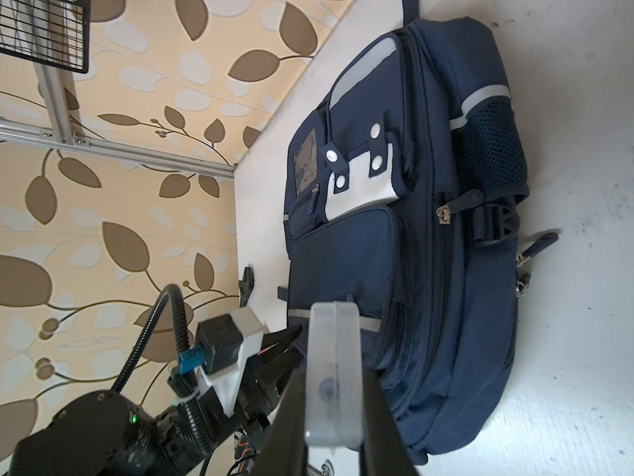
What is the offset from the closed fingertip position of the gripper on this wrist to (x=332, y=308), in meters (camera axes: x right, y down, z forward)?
(0.001, -0.024, 0.003)

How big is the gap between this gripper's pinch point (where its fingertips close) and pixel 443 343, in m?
0.16

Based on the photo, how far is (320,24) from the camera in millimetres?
499

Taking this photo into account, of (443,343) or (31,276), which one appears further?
(31,276)

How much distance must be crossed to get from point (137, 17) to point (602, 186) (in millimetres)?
670

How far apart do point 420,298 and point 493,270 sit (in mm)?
62

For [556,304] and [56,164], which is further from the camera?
[56,164]

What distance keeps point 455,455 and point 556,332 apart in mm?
164

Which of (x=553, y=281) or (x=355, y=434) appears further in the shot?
(x=553, y=281)

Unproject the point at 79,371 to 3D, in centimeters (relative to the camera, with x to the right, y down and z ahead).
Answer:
(-54.3, 28.5, 65.6)

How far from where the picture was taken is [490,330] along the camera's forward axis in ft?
0.69

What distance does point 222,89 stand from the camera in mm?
626

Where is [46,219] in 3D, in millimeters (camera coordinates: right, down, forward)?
(-648, -42, 686)

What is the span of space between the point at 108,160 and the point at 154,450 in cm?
79.2

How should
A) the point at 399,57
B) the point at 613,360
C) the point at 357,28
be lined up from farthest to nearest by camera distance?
the point at 357,28
the point at 399,57
the point at 613,360

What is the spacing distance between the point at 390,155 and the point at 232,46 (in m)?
0.46

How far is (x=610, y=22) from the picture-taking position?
184 mm

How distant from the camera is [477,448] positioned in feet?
0.84

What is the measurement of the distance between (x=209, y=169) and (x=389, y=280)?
85.0 centimetres

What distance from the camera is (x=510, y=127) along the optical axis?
0.20 m

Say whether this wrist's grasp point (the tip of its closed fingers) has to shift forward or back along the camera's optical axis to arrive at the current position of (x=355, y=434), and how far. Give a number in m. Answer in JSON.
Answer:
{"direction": "back", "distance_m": 0.024}

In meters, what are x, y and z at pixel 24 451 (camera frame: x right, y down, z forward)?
(-0.202, 0.138, 0.203)

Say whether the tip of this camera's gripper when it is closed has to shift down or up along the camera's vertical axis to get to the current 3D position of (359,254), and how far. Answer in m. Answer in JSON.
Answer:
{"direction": "up", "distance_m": 0.032}

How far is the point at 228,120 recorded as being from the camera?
72.9cm

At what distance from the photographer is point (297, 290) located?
1.230ft

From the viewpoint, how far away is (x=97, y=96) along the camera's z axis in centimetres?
61.8

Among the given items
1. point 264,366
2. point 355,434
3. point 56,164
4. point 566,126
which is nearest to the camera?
point 355,434
